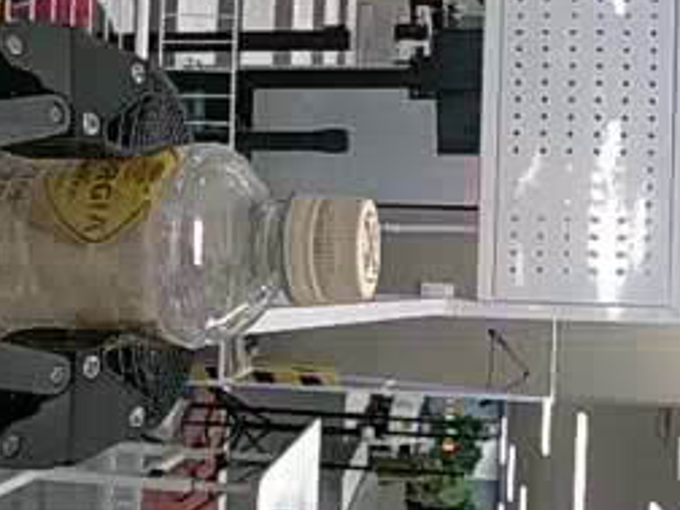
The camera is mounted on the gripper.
Between the surface at column 581, row 392 and the surface at column 497, row 101, the more distant from the lens is the surface at column 581, row 392.
Along the camera's viewing axis, the surface at column 646, row 219 is 0.5 m out.
The distance from the camera to the surface at column 292, row 487 is 1.6 m.
The depth of the surface at column 476, row 111 is 1.5 m.
The surface at column 454, row 68 has a depth from the camera of 1.4 m.
The surface at column 646, row 219 and the surface at column 454, row 68 are 1.0 m apart.
